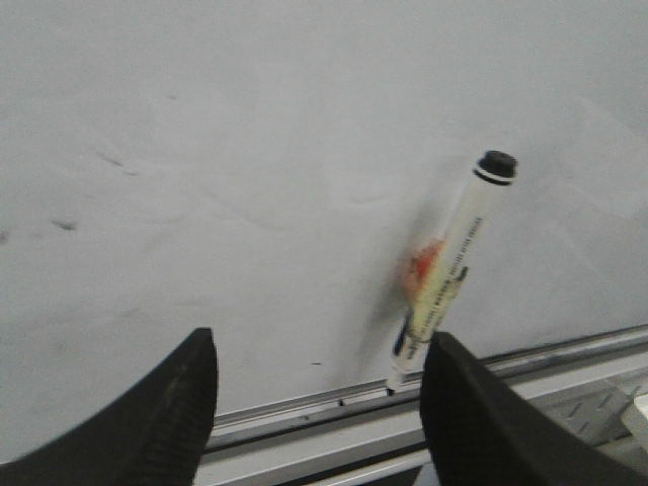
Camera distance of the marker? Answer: Depth: 20.6 cm.
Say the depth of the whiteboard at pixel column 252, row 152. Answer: Depth: 17.0 cm.
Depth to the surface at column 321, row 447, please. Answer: I'd say 30.2 cm.
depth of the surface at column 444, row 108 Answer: About 18.9 cm.
